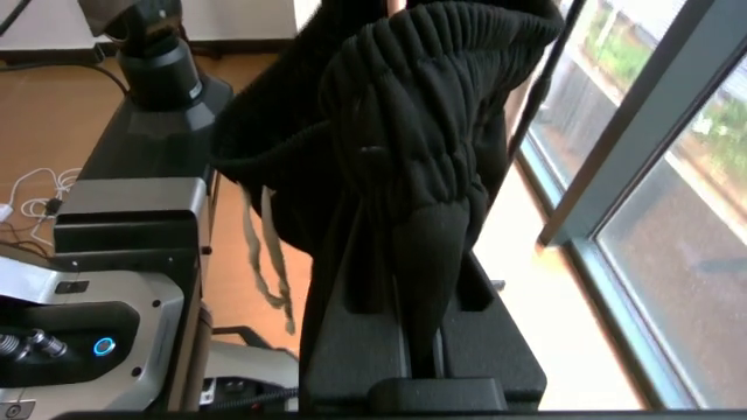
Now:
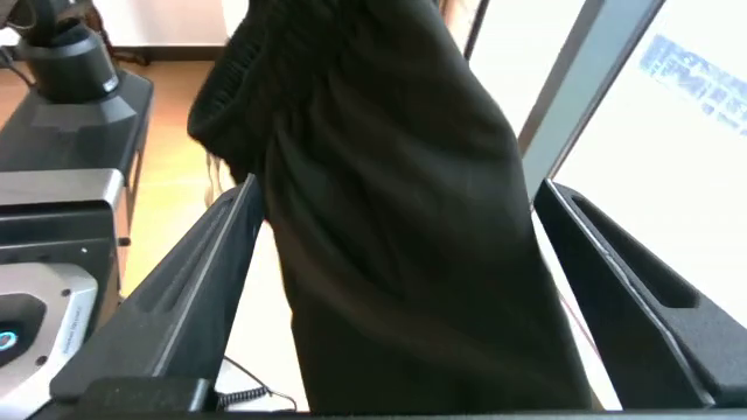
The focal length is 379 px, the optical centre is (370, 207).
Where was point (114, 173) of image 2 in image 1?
[198, 182]
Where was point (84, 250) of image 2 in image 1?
[171, 259]
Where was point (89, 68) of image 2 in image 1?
[177, 77]
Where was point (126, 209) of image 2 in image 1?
[208, 217]
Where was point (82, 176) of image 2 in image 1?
[169, 185]
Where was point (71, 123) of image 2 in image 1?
[160, 130]
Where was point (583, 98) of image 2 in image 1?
[683, 95]
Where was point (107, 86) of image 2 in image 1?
[192, 93]
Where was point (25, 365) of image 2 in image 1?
[122, 375]
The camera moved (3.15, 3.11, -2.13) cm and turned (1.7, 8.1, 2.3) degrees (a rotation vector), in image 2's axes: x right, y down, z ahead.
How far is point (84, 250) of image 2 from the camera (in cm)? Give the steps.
In image 1: (171, 259)
Lens distortion: small
Without the rotation = (171, 259) rotated by (-1.7, -8.1, -2.3) degrees = (98, 286)
Disparity in y = 286 - 250 = 36 px
Pixels from centre = 286 - 207 = 79 px
Depth = (focal length * move down - pixels from centre * move ahead) / disparity = (379 * 3.11 - 79 * (-2.13)) / 36 = (1178.69 - (-168.27)) / 36 = 1346.96 / 36 = 37.4 cm
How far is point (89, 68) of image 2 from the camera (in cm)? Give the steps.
In image 1: (177, 77)
Lens distortion: small
Without the rotation = (177, 77) rotated by (-1.7, -8.1, -2.3) degrees = (101, 88)
Disparity in y = 88 - 68 = 20 px
Pixels from centre = 88 - 207 = -119 px
Depth = (focal length * move down - pixels from centre * move ahead) / disparity = (379 * 3.11 - (-119) * (-2.13)) / 20 = (1178.69 - 253.47) / 20 = 925.22 / 20 = 46.3 cm
